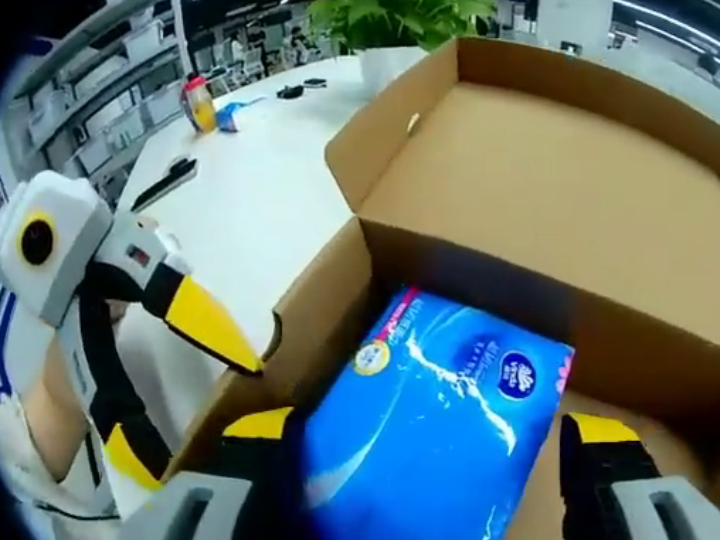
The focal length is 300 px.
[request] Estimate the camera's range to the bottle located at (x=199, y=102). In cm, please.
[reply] 61.9
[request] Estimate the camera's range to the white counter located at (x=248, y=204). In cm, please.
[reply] 35.0
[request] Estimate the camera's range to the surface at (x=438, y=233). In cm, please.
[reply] 12.5
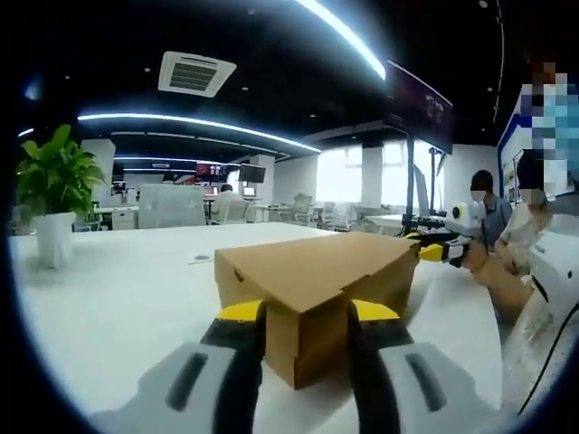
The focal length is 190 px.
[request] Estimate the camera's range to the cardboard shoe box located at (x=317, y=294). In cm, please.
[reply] 12.0
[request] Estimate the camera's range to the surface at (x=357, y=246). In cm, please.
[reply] 25.0
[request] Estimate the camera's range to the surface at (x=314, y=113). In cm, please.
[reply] 328.4
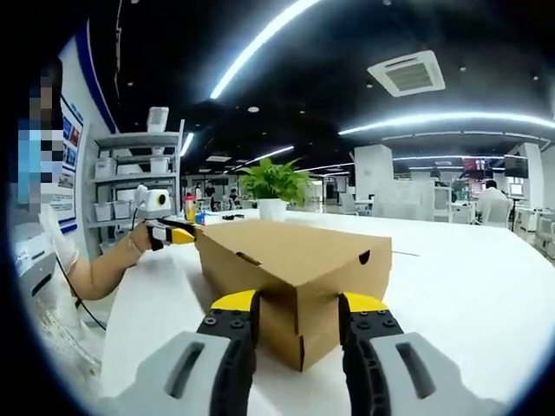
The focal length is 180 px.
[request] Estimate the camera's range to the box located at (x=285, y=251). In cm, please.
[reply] 14.7
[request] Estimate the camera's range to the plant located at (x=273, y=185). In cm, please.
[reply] 85.1
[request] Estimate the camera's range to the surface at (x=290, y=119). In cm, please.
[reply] 351.7
